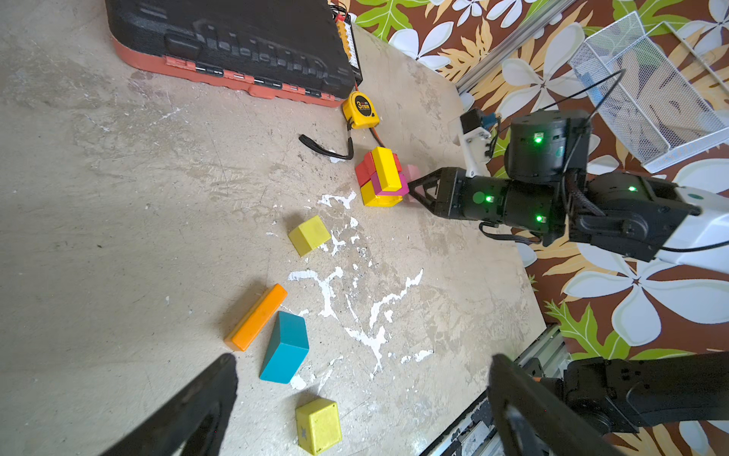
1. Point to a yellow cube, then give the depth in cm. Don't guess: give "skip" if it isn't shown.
[319, 425], 22.4cm
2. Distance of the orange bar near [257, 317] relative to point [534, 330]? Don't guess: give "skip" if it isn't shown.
Best guess: 64.2cm.
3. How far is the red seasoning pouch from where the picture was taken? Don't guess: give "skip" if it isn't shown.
skip
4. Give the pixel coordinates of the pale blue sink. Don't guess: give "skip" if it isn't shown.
skip
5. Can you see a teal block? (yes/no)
Yes.
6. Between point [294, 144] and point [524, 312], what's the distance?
61.1cm
